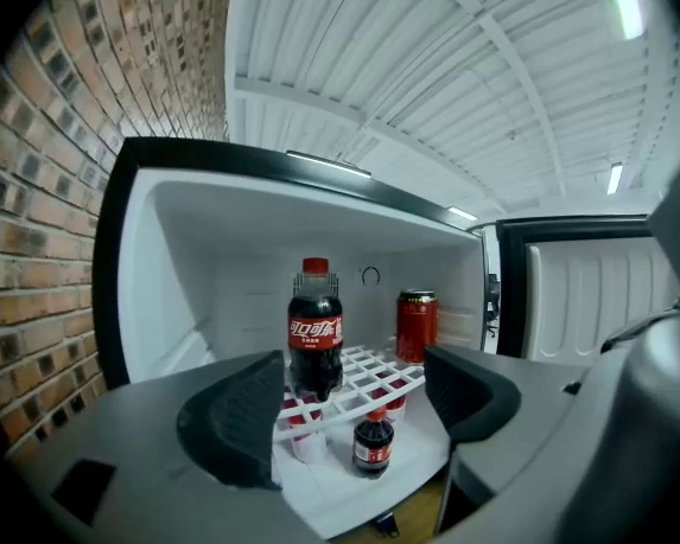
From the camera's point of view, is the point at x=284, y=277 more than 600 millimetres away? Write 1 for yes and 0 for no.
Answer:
0
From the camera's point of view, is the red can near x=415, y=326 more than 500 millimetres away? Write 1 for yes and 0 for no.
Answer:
0
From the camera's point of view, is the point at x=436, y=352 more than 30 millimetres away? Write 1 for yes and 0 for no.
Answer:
1
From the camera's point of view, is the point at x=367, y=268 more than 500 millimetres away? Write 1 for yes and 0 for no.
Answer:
0
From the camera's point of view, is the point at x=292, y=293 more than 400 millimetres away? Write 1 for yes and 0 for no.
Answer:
0
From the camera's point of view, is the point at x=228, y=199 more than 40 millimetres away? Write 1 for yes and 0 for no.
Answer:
1
